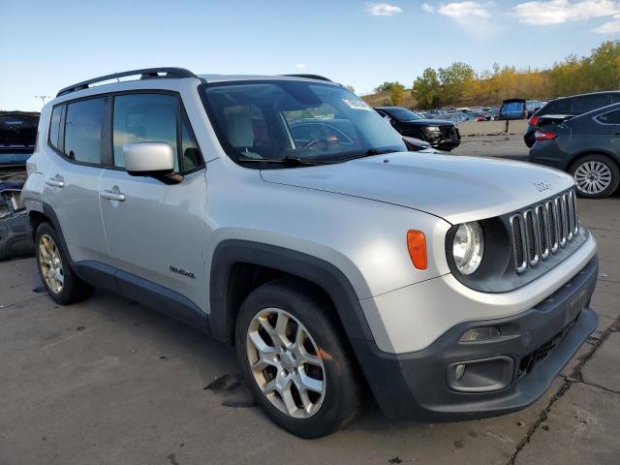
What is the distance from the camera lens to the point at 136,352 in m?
3.71

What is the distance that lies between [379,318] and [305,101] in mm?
1858

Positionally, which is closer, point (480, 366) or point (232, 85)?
point (480, 366)

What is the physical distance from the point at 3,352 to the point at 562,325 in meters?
3.76

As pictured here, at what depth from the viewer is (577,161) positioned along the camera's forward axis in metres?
8.29

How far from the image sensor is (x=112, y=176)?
352 cm

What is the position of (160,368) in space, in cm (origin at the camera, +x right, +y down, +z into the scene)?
(-99, 90, 344)

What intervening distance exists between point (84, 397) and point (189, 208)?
134cm

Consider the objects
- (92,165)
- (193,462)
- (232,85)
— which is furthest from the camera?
(92,165)

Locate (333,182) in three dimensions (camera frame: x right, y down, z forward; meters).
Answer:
(0.11, -0.23, 2.42)

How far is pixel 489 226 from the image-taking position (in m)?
2.20

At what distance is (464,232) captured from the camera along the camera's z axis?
2139 millimetres

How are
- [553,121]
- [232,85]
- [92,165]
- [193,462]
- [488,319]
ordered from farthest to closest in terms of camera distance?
1. [553,121]
2. [92,165]
3. [232,85]
4. [193,462]
5. [488,319]

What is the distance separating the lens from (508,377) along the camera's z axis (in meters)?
2.14

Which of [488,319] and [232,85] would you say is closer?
[488,319]

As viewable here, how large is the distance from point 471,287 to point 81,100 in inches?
135

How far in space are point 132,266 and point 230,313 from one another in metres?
1.02

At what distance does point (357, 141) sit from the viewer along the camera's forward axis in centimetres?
332

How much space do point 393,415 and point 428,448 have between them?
0.44 metres

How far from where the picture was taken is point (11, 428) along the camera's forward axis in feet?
9.36

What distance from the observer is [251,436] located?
265 centimetres

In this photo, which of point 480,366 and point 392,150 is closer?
point 480,366

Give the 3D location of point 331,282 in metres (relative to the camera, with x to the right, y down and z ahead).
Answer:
(0.09, 0.21, 2.15)
